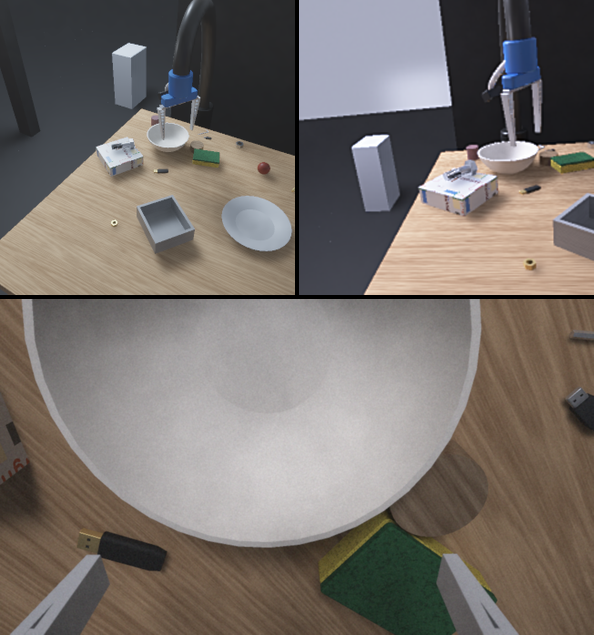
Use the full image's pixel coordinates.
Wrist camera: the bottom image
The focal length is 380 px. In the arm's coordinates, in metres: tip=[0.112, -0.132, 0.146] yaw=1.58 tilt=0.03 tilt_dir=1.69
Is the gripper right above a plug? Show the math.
Plug: at (122, 549)
Going straight down, the gripper lands at: (277, 468)
Error right in the image: about -0.090 m
Error up in the image: about -0.056 m
Image right, in the arm's axes = (cos(yaw), sin(yaw)) = (cos(1.58), sin(1.58)) = (-0.009, 1.000)
Image up, in the arm's axes = (-sin(yaw), cos(yaw)) = (-1.000, -0.009)
Move = error right * image right + error up * image up = -0.090 * (-0.009, 1.000) + (-0.056) * (-1.000, -0.009) = (0.057, -0.089) m
Target = tip + move = (0.112, -0.132) + (0.057, -0.089) = (0.169, -0.221) m
Distance to move = sqrt(0.057^2 + (-0.089)^2) = 0.106 m
Lined up (within 0.02 m)? 0.106 >= 0.02, so no
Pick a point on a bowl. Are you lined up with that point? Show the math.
Bowl: at (256, 405)
Going straight down, the gripper lands at: (277, 468)
Error right in the image: about -0.009 m
Error up in the image: about 0.027 m
Image right, in the arm's axes = (cos(yaw), sin(yaw)) = (cos(1.58), sin(1.58)) = (-0.009, 1.000)
Image up, in the arm's axes = (-sin(yaw), cos(yaw)) = (-1.000, -0.009)
Move = error right * image right + error up * image up = -0.009 * (-0.009, 1.000) + 0.027 * (-1.000, -0.009) = (-0.027, -0.009) m
Target = tip + move = (0.112, -0.132) + (-0.027, -0.009) = (0.085, -0.141) m
Distance to move = sqrt((-0.027)^2 + (-0.009)^2) = 0.028 m
Lined up (within 0.02 m)? 0.028 >= 0.02, so no
